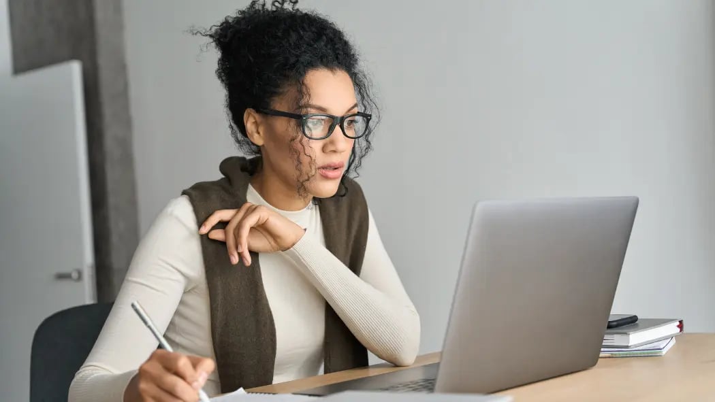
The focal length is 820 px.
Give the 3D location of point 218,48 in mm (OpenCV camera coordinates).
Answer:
(-292, -320, 1720)

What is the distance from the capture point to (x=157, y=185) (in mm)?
3789

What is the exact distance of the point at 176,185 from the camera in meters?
3.69

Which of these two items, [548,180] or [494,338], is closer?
[494,338]

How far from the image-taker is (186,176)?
3639mm

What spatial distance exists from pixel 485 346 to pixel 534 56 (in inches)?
69.5

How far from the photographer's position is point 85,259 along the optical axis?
3.56 metres

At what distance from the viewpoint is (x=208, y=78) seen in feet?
11.6

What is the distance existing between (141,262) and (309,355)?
0.40 meters

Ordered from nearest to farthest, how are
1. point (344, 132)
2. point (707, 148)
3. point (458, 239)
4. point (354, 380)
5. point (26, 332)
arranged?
point (354, 380)
point (344, 132)
point (707, 148)
point (458, 239)
point (26, 332)

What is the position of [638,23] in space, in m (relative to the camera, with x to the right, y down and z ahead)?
(0.81, -0.51, 2.37)

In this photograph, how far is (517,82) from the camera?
2629 millimetres

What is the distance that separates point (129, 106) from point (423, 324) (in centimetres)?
187

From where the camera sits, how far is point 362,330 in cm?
158

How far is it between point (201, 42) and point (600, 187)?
6.21 ft

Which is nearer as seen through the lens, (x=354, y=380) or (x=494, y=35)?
(x=354, y=380)

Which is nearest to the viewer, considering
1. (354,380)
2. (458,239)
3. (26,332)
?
(354,380)

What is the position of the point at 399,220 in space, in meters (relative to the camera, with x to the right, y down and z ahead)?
(0.15, 0.07, 2.94)

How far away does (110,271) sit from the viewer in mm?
3803

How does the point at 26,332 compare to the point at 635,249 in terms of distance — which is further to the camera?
the point at 26,332

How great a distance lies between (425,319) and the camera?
289cm

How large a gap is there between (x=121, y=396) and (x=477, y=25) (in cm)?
194

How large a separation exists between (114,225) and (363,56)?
60.5 inches
